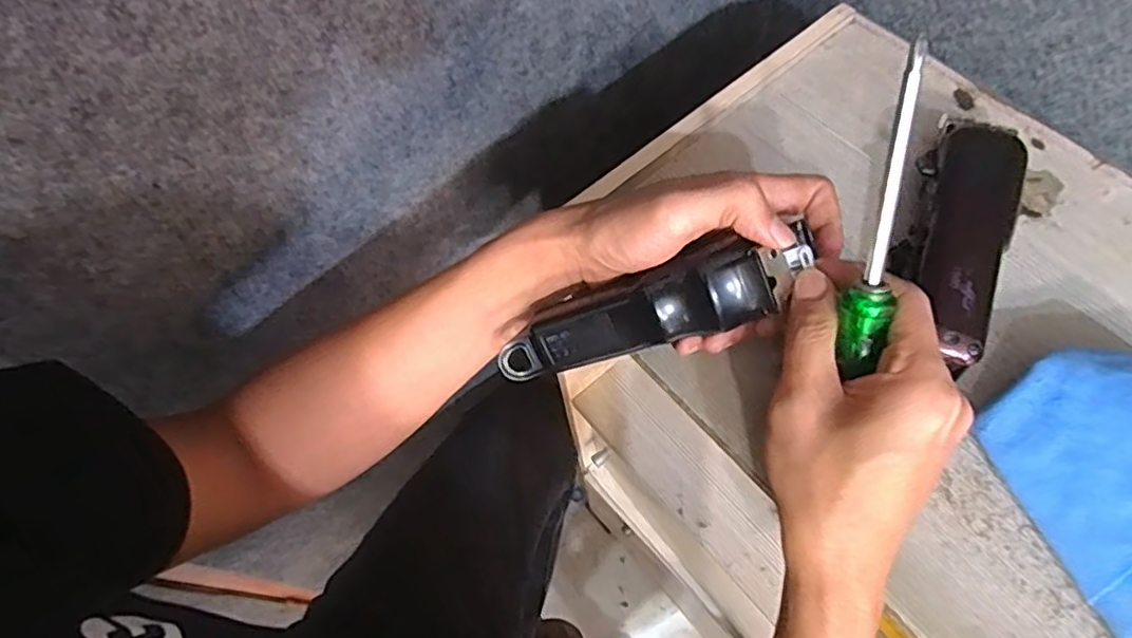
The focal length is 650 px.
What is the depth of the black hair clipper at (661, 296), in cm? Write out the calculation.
Edges: (496, 362), (815, 252)
Actual size: about 18.1 cm
Size in pixels = sqrt((815 - 496)^2 + (362 - 252)^2) = 337 px
Depth = focal length * actual size / size in pixels = 650 * 18.1 / 337 = 34.9 cm
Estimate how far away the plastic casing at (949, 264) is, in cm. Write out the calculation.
Edges: (1014, 131), (952, 376)
Actual size: about 14.2 cm
Size in pixels = sqrt((1014 - 952)^2 + (376 - 131)^2) = 253 px
Depth = focal length * actual size / size in pixels = 650 * 14.2 / 253 = 36.5 cm
